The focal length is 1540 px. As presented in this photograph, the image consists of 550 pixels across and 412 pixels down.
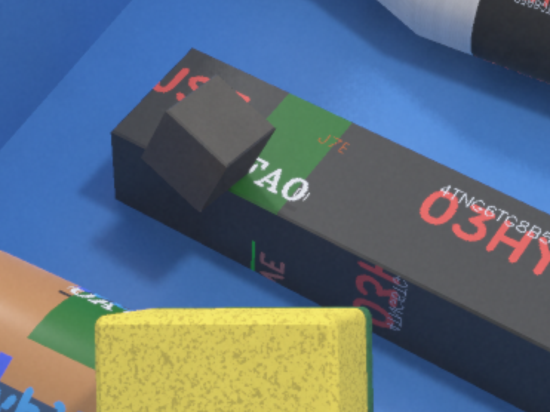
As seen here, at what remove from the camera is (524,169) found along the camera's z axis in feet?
1.834

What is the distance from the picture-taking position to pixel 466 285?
1.568ft

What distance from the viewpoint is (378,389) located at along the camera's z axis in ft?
1.625

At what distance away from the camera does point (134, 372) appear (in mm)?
352

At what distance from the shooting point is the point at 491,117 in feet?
1.888

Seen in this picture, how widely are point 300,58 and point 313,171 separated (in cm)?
9.7

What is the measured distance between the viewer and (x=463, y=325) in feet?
1.570

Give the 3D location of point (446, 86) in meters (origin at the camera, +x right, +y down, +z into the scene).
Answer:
(0.065, -0.045, 0.585)

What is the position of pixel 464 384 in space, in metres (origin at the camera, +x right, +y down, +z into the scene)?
(0.061, 0.058, 0.497)

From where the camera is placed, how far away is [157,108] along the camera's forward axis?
522 mm

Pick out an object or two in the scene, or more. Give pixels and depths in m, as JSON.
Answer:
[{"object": "block", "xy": [208, 143], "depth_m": 0.471}, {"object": "box", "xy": [432, 261], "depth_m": 0.483}]

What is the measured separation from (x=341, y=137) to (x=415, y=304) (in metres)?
0.066

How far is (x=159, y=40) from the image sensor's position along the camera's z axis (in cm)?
59.6
